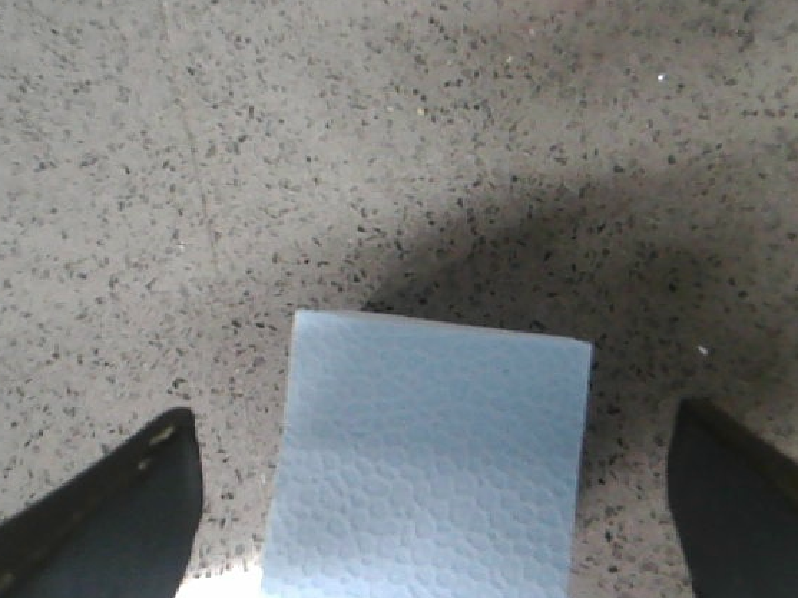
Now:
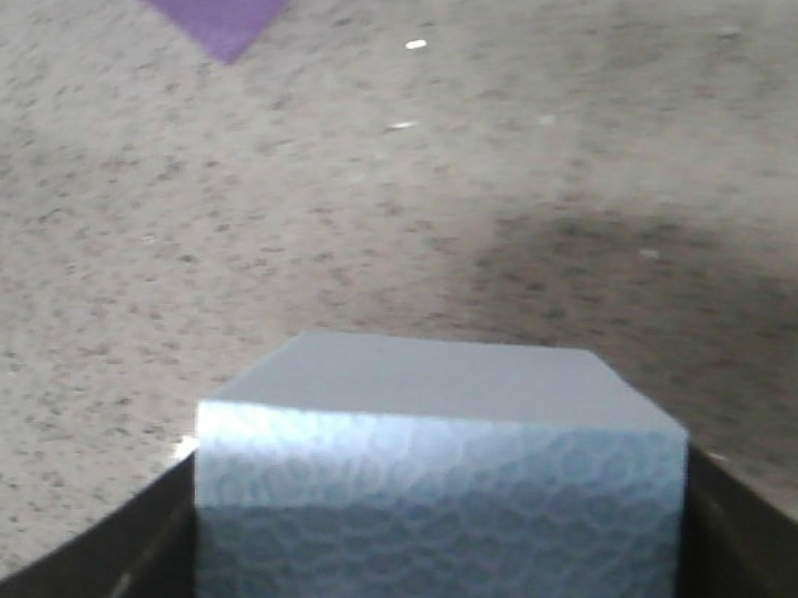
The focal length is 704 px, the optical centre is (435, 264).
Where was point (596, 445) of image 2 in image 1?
moved
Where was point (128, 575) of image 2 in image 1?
on the gripper
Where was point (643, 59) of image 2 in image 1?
out of view
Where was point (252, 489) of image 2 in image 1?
moved
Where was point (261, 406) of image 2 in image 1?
moved
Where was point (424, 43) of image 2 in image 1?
out of view
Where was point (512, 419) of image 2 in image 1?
moved
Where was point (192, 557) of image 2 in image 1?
on the gripper
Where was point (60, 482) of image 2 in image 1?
out of view
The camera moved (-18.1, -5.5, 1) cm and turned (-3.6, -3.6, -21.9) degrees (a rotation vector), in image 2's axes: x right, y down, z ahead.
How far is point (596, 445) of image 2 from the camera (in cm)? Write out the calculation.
Match in image 1: it moved, so can't triangulate
Estimated depth ≈ 8.8 cm
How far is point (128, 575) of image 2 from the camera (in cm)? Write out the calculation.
Match in image 1: it moves with the camera, so can't triangulate
Estimated depth ≈ 7.0 cm
